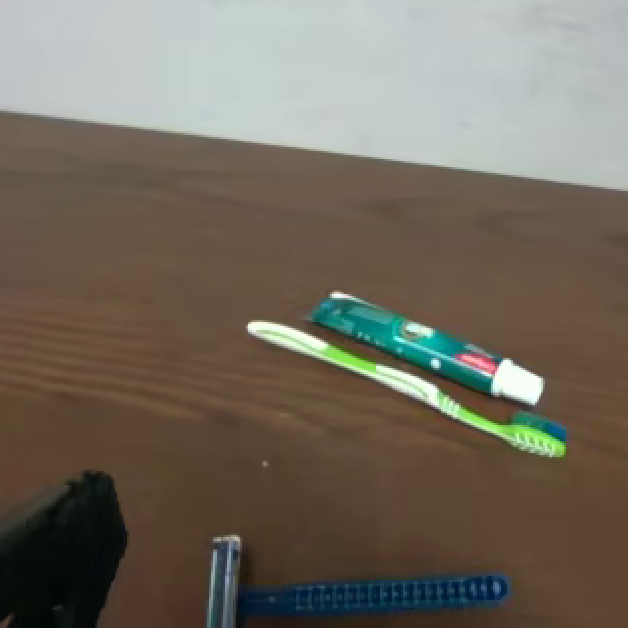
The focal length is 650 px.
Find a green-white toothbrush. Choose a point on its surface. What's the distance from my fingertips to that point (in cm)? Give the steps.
Where the fingertips would meet: pixel (406, 500), depth ≈ 9.5 cm
Green-white toothbrush: pixel (537, 436), depth ≈ 32.3 cm
Ahead = object depth - fingertip depth = 32.3 - 9.5 = 22.8 cm
Right of the fingertips ≈ 6.3 cm
Down from the fingertips ≈ 4.8 cm
Total distance = √(ahead² + right² + down²) = √(22.8² + 6.3² + 4.8²) = 24.1 cm
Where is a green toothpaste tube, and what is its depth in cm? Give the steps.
Location: (450, 356)
Opposite edges: (321, 304), (538, 393)
Size in the image = √((538 - 321)² + (393 - 304)²) = 235 px
Real size ≈ 13.9 cm
Depth = focal length · real size / size in the image = 650 · 13.9 / 235 = 38.4 cm
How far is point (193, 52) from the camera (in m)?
0.577
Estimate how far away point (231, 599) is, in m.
0.233
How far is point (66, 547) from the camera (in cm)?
8.1
